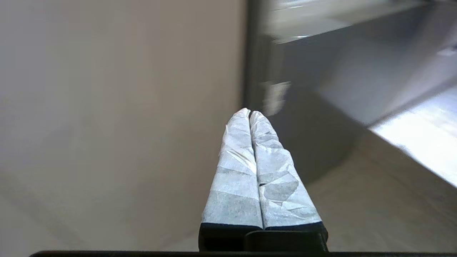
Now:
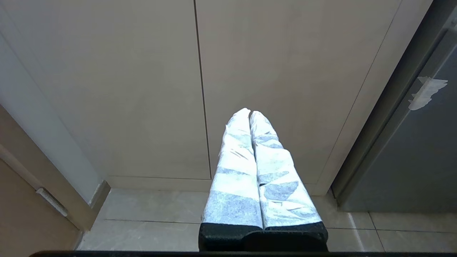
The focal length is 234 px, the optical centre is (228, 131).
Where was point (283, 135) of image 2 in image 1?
hidden
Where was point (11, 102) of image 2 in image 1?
out of view
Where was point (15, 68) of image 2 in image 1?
out of view
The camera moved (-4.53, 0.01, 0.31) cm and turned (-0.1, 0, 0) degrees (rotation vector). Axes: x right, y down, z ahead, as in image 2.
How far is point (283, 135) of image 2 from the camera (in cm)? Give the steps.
In image 1: hidden, so can't triangulate
Estimated depth ~ 80.3 cm
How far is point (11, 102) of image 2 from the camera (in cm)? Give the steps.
In image 1: out of view, so can't triangulate
Estimated depth ~ 58.0 cm
